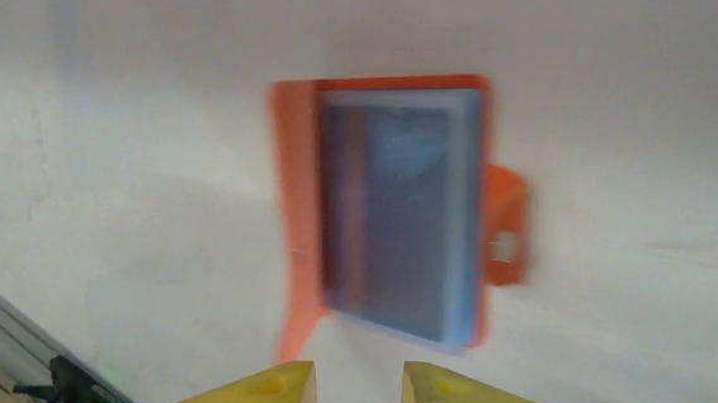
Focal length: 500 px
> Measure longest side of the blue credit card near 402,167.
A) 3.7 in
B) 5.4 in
A) 3.7 in
